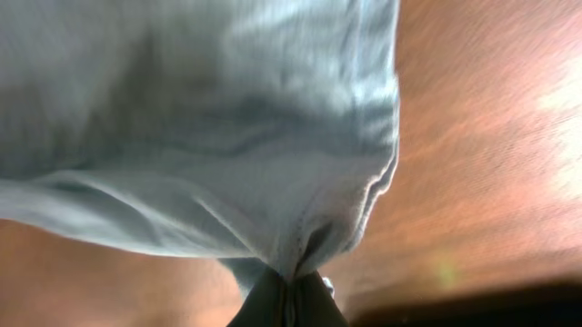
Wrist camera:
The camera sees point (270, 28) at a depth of sixteen centimetres.
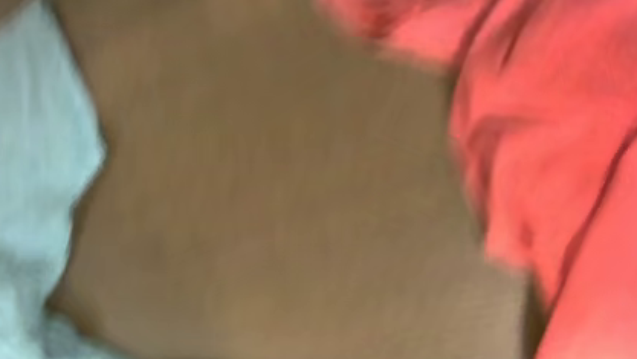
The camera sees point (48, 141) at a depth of thirty-five centimetres.
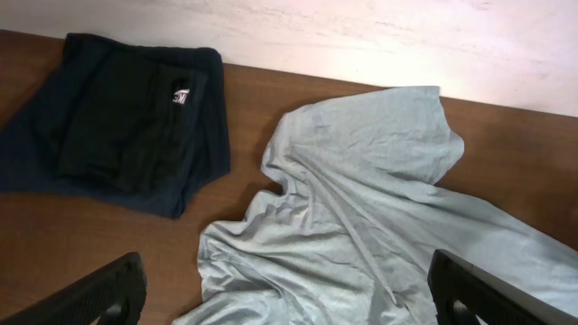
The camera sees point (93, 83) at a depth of forty-two centimetres.
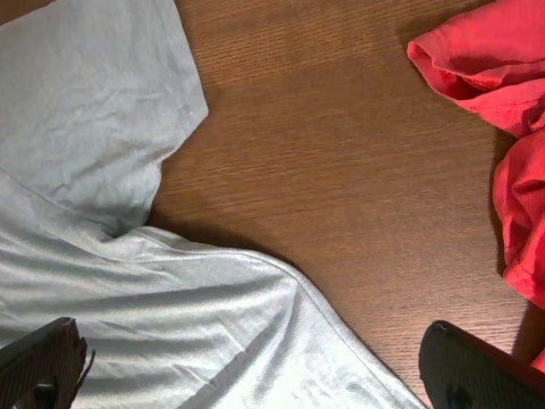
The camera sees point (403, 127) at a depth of twenty-six centimetres.
